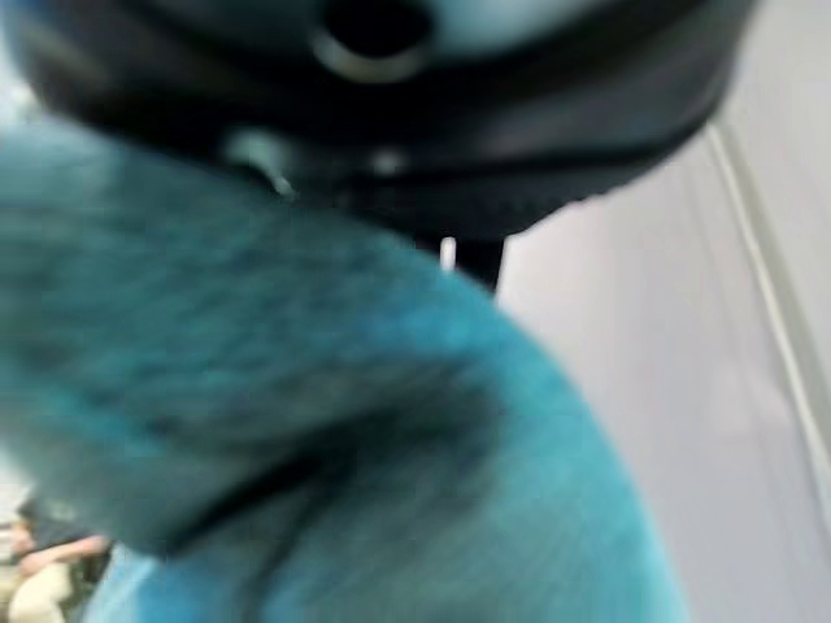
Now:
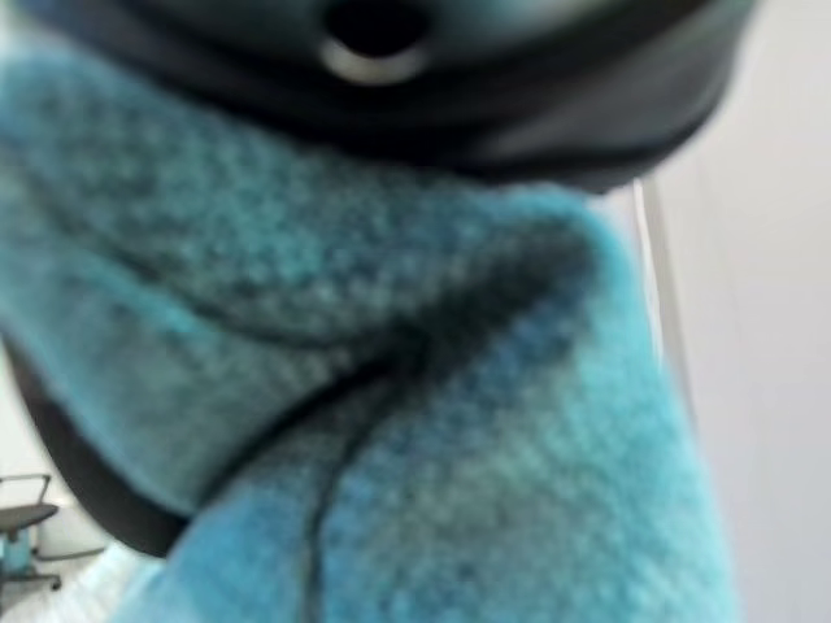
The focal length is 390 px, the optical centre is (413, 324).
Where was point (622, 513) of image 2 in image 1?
out of view
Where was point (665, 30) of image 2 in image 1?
on the gripper
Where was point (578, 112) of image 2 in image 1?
on the gripper
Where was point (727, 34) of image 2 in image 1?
on the gripper
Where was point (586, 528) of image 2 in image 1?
out of view
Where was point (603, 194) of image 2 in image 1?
on the gripper
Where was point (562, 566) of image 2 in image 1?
out of view
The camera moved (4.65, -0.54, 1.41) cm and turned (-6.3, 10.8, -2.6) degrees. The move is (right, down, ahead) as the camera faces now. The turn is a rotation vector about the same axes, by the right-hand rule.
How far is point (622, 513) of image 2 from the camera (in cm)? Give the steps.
In image 1: out of view, so can't triangulate
Estimated depth ≈ 5.6 cm
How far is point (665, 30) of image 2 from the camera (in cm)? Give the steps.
In image 1: it moves with the camera, so can't triangulate
Estimated depth ≈ 4.8 cm
